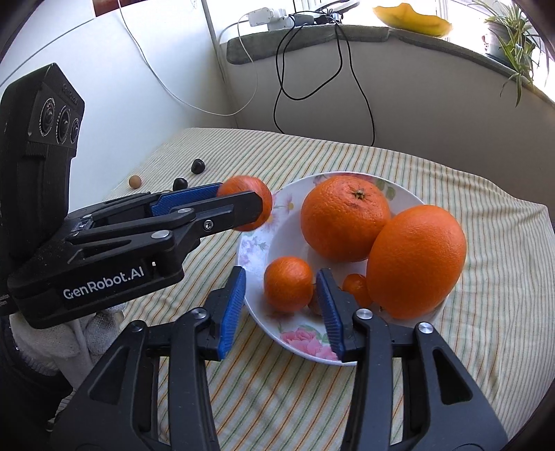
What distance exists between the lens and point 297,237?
0.641ft

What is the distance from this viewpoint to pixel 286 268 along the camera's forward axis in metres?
0.125

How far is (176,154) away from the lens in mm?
388

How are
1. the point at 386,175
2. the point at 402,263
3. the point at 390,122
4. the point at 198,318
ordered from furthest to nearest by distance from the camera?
the point at 390,122 → the point at 386,175 → the point at 402,263 → the point at 198,318

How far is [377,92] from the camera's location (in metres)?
0.364

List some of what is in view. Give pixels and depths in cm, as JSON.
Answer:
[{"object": "loose mandarin", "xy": [288, 288], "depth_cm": 12.0}, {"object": "floral plate", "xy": [301, 341], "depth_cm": 11.8}]

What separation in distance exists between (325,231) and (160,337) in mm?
122

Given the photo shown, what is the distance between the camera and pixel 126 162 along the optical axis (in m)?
0.382

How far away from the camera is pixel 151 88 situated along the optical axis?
36.3cm

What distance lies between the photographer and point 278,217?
19.9cm

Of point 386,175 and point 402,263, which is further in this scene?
point 386,175

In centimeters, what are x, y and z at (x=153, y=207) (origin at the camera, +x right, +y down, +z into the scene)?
(-8.3, -0.8, 12.5)

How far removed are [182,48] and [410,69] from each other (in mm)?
532

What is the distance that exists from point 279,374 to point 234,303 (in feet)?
0.292

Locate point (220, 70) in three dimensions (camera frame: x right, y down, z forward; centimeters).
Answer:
(-17.1, -43.9, 50.6)

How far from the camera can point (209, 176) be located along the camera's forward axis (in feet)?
1.010

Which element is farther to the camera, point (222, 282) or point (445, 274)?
point (222, 282)
